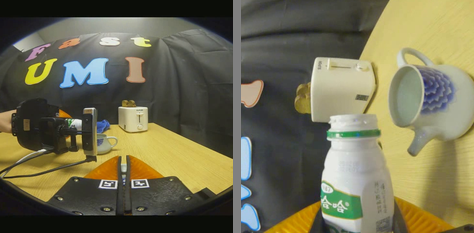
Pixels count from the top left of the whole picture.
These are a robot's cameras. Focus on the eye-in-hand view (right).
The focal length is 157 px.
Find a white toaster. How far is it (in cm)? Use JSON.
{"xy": [341, 88], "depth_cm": 37.5}
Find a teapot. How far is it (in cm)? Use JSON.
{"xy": [436, 100], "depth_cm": 11.9}
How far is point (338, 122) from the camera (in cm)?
10.2
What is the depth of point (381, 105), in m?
0.387
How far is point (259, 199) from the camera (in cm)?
40.6
